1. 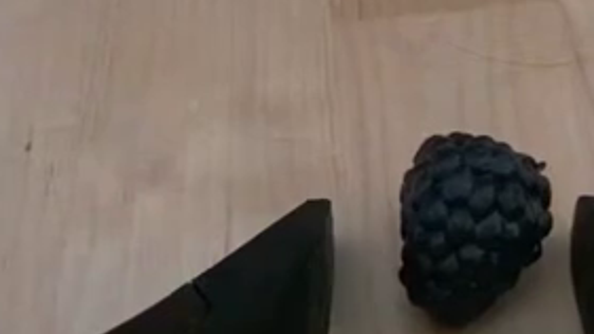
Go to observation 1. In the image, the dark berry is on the right.
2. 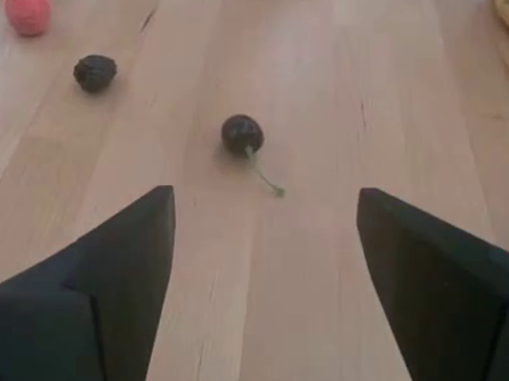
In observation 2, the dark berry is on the left.
